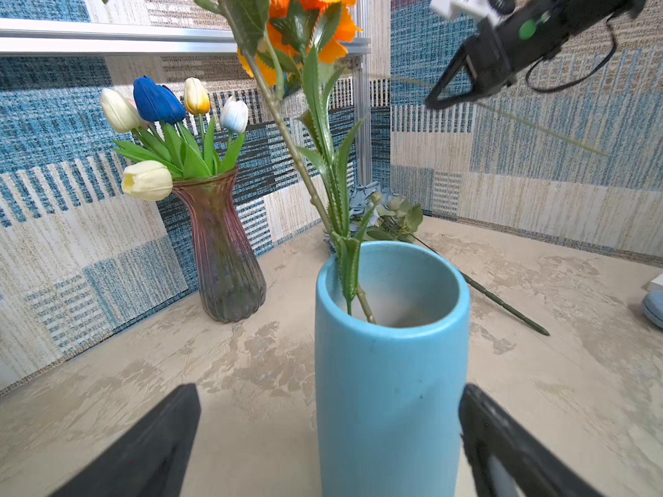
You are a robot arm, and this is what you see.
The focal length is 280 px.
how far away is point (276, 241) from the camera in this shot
about 69 centimeters
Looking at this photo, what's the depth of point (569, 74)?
about 49 centimeters
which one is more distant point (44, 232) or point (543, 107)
point (543, 107)
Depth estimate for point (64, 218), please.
about 39 centimeters
